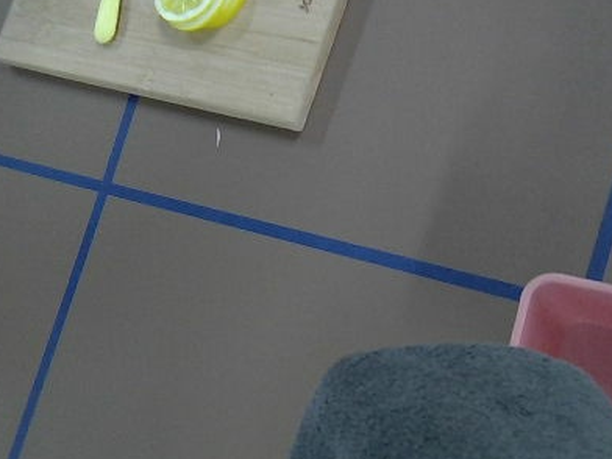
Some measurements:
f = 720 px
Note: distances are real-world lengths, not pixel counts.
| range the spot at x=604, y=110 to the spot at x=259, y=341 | 281mm. |
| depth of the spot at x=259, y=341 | 523mm. |
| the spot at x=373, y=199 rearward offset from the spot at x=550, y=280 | 168mm. |
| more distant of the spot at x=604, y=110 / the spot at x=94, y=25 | The spot at x=94, y=25. |
